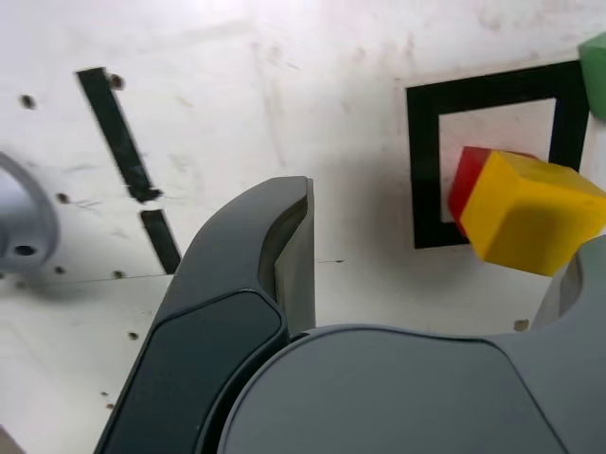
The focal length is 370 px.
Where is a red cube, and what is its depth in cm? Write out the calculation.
Pixel: (467, 180)
Edges: (455, 220), (478, 147)
Apparent size = sqrt((478 - 455)**2 + (220 - 147)**2) = 77 px
Real size ~ 4.6 cm
Depth = focal length * real size / apparent size = 370 * 4.6 / 77 = 22.1 cm
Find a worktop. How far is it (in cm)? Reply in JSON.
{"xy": [283, 96], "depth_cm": 21.2}
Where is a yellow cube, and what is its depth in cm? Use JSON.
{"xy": [530, 213], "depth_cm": 14.8}
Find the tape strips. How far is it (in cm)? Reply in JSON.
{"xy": [114, 131], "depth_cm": 23.4}
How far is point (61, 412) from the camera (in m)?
0.40
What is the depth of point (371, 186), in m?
0.23
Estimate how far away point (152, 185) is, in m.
0.25
